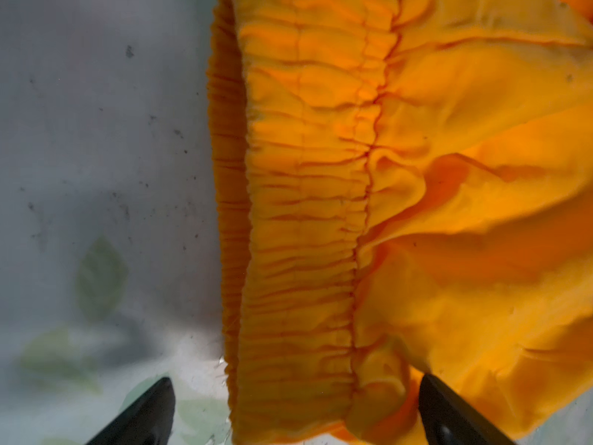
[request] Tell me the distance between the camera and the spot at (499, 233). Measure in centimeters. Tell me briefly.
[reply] Looks like 11.6cm.
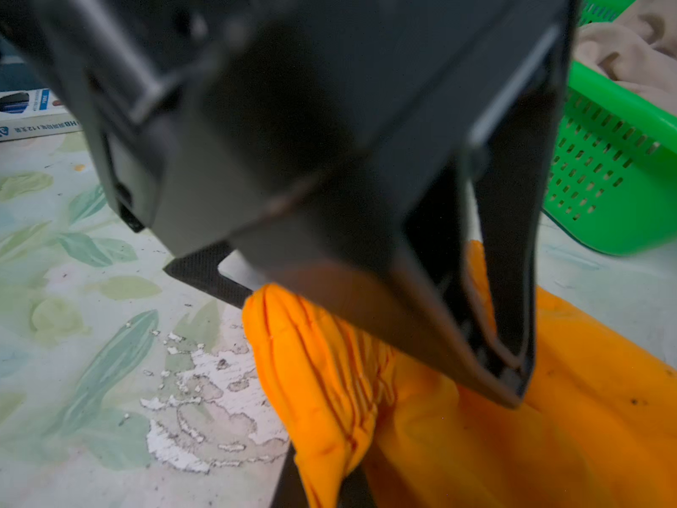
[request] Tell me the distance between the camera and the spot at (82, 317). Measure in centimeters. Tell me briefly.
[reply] Looks like 15.4cm.
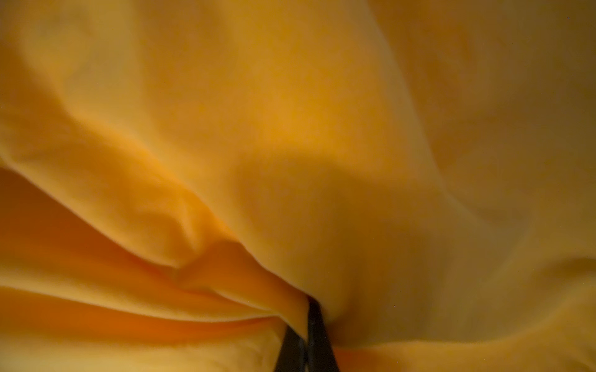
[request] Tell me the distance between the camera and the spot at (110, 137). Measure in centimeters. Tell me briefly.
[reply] Looks like 6.8cm.
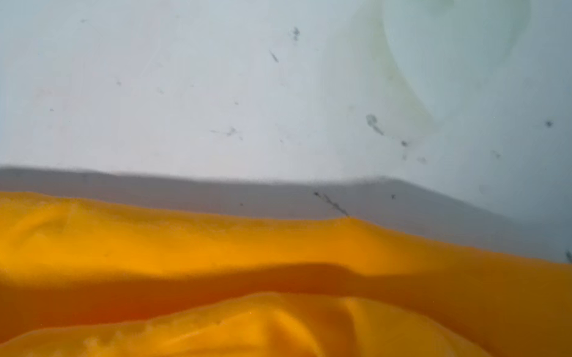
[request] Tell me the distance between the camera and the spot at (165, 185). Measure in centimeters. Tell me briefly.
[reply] Looks like 13.1cm.
